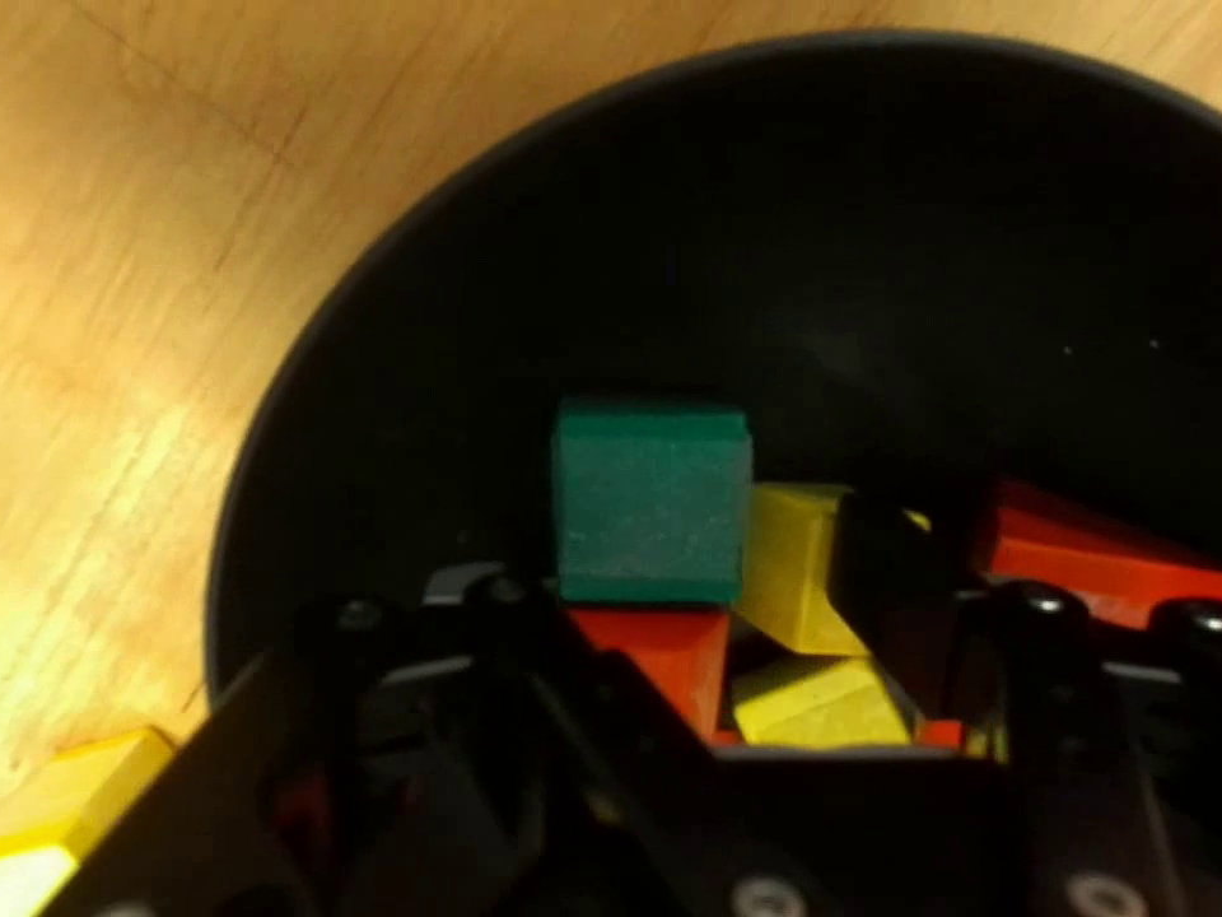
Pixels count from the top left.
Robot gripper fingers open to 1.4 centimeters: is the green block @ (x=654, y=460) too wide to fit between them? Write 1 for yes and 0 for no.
1
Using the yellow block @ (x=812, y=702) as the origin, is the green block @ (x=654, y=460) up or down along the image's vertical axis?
up
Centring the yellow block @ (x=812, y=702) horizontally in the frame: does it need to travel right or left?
left
